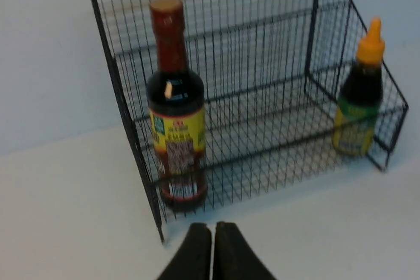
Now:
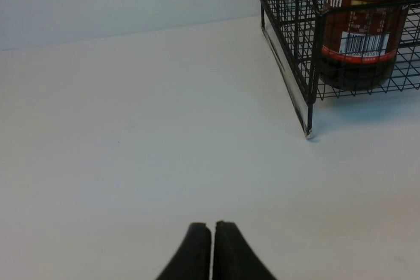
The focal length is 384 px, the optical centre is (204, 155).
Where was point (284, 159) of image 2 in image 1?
[147, 266]
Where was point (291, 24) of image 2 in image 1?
[144, 156]
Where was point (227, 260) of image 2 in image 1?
on the gripper
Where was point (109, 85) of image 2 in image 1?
[8, 216]
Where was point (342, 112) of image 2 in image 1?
[185, 218]
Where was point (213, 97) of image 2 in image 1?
[94, 217]
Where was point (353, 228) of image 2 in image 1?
out of view
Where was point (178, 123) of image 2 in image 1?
[68, 246]
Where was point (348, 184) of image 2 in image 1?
hidden
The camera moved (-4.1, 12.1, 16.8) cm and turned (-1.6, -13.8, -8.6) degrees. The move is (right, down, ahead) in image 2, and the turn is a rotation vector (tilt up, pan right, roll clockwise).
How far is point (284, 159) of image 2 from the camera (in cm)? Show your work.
Match in image 1: (147, 266)
Lens distortion: small
Without the rotation = (147, 266) rotated by (1.6, 13.8, 8.6) degrees = (225, 251)
Shift in y = 251 − 159 = 92 px
Pixels from centre = 251 − 155 = 96 px
Depth = (focal length × move down − pixels from centre × move ahead) / shift = (384 × 12.1 − 96 × 16.8) / 92 = (4646.4 − 1612.8) / 92 = 3033.6 / 92 = 33.0 cm
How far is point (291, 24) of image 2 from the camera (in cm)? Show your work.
Match in image 1: (144, 156)
Lens distortion: small
Without the rotation = (144, 156) rotated by (1.6, 13.8, 8.6) degrees = (238, 143)
Shift in y = 143 − 24 = 119 px
Pixels from centre = 143 − 155 = -12 px
Depth = (focal length × move down − pixels from centre × move ahead) / shift = (384 × 12.1 − (-12) × 16.8) / 119 = (4646.4 − (-201.6)) / 119 = 4848 / 119 = 40.7 cm
